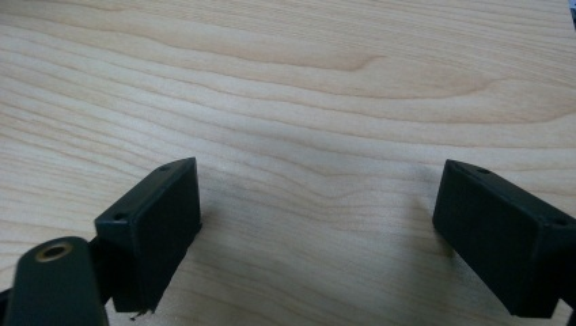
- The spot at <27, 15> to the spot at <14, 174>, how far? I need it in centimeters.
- Around 9.7 cm
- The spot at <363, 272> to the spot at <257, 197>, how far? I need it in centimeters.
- Around 4.3 cm
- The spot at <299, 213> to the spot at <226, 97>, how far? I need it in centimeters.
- Around 6.0 cm
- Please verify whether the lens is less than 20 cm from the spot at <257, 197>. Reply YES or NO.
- YES
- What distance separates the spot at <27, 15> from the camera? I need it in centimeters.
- Around 15.3 cm
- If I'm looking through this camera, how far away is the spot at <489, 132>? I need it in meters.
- Around 0.118 m
